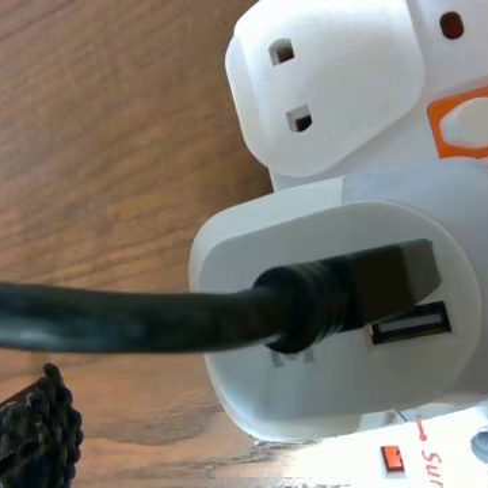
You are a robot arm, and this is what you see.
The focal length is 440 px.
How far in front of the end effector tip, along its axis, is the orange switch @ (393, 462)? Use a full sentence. To be level with the orange switch @ (393, 462), the gripper must still advance 5mm.
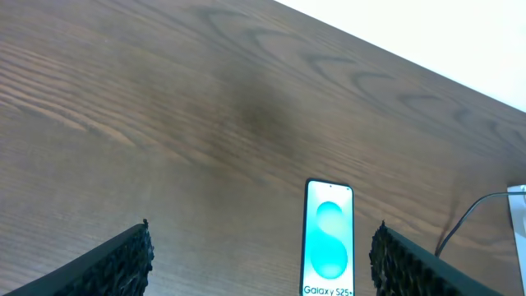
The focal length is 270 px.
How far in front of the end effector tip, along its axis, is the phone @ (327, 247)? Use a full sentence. To be level with the phone @ (327, 247), the gripper must still advance 194mm.
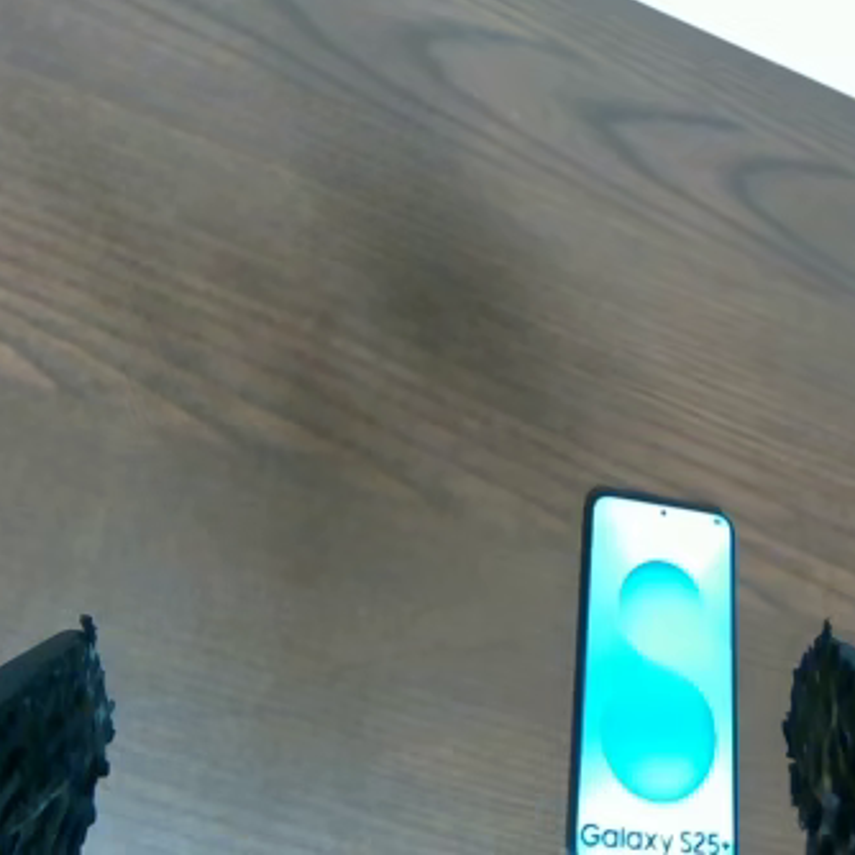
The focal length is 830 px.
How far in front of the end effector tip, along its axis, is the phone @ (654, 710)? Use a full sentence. To be level with the phone @ (654, 710), the gripper must still advance 193mm.
